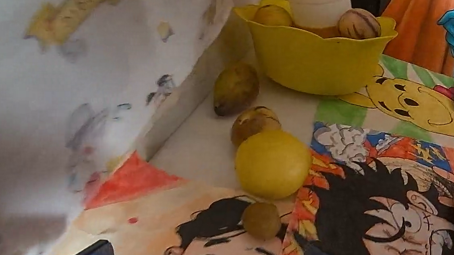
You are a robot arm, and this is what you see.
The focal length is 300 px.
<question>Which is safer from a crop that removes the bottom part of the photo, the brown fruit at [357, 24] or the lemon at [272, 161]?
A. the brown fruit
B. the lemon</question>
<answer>A</answer>
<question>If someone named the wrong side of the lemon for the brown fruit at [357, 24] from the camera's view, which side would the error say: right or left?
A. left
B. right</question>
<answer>A</answer>
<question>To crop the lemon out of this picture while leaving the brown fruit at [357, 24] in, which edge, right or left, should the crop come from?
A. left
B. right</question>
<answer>A</answer>
